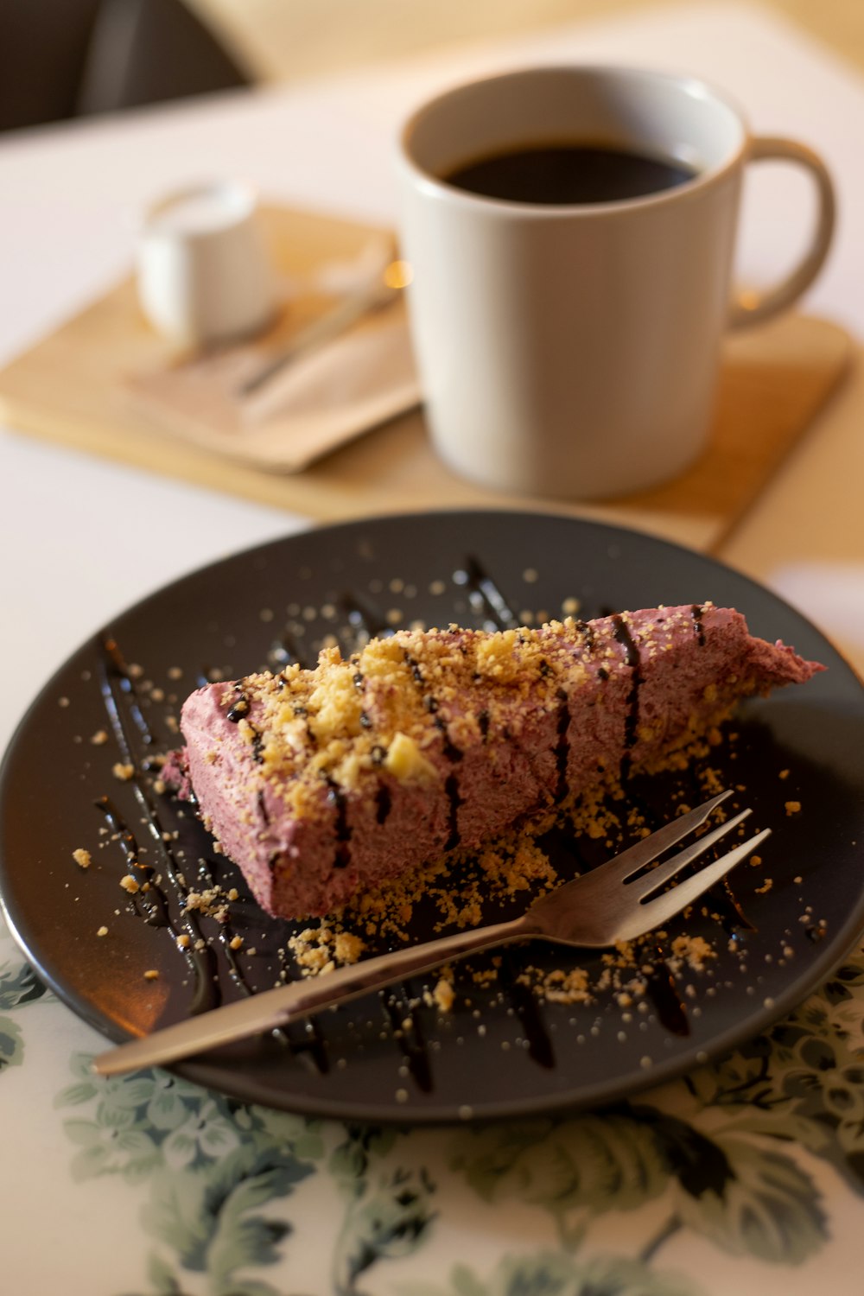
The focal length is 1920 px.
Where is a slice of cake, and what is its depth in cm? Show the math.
Location: (451, 738)
Endpoints: (202, 810), (788, 650)
Size in the image = √((788 - 202)² + (810 - 650)²) = 607 px
Actual size ≈ 12.2 cm
Distance from the camera = focal length × actual size / size in the image = 1920 × 12.2 / 607 = 38.6 cm
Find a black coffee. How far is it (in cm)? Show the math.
Location: (568, 175)
Endpoints: (443, 178), (695, 173)
Size in the image = √((695 - 443)² + (178 - 173)²) = 252 px
Actual size ≈ 6.4 cm
Distance from the camera = focal length × actual size / size in the image = 1920 × 6.4 / 252 = 48.8 cm
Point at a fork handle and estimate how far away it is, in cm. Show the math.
Location: (298, 1000)
Endpoints: (92, 1065), (527, 922)
Size in the image = √((527 - 92)² + (1065 - 922)²) = 458 px
Actual size ≈ 8.3 cm
Distance from the camera = focal length × actual size / size in the image = 1920 × 8.3 / 458 = 34.8 cm
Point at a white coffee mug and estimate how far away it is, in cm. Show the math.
Location: (581, 280)
Endpoints: (530, 490), (631, 70)
Size in the image = √((631 - 530)² + (490 - 70)²) = 432 px
Actual size ≈ 10.6 cm
Distance from the camera = focal length × actual size / size in the image = 1920 × 10.6 / 432 = 47.1 cm
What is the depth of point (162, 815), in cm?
39.4
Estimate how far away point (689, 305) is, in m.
0.46
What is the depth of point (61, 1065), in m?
0.36
